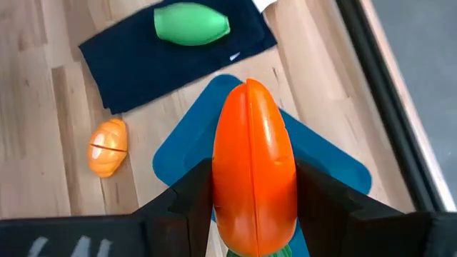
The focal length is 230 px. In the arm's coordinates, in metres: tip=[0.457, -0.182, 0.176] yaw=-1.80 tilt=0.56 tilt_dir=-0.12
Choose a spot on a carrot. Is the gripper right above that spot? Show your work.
Carrot: pixel (253, 165)
Where the gripper would land: (255, 168)
Gap right in the picture ≈ -0.002 m
Gap up in the picture ≈ 0.001 m
Picture right, in the arm's axes = (cos(yaw), sin(yaw)) = (cos(-1.80), sin(-1.80)) = (-0.227, -0.974)
Picture up, in the arm's axes = (-sin(yaw), cos(yaw)) = (0.974, -0.227)
Move = gap right × picture right + gap up × picture up = -0.002 × (-0.227, -0.974) + 0.001 × (0.974, -0.227) = (0.001, 0.002) m
Target = tip + move = (0.457, -0.182) + (0.001, 0.002) = (0.458, -0.180) m
Distance to move = √(0.001² + 0.002²) = 0.002 m
Lined up (within 0.02 m)? 0.002 < 0.02, so yes
